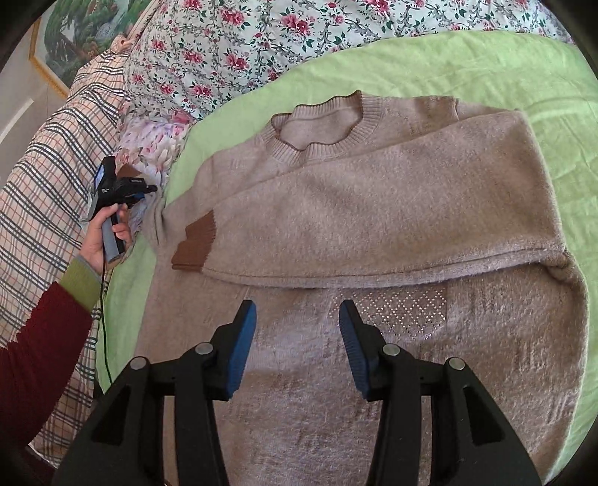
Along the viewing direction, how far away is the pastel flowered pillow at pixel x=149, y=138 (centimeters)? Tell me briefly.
I'd say 50.4 cm.

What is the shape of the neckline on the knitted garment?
The neckline of the garment is round.

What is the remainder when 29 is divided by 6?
Five

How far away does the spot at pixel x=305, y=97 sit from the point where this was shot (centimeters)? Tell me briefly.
Approximately 31.4 cm.

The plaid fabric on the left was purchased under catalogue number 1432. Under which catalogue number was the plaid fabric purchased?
The plaid fabric was purchased under catalogue number 1432.

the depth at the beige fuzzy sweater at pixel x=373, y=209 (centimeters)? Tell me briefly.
Around 18.7 cm.

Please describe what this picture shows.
A brownish-beige knitted garment lies partly folded in front of two dark gripper jaws, with green and patterned fabrics around it and a hand holding a black device at the left.

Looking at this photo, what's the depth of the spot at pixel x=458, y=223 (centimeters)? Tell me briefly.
The spot at pixel x=458, y=223 sits about 13.8 cm away.

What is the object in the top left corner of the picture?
A framed picture

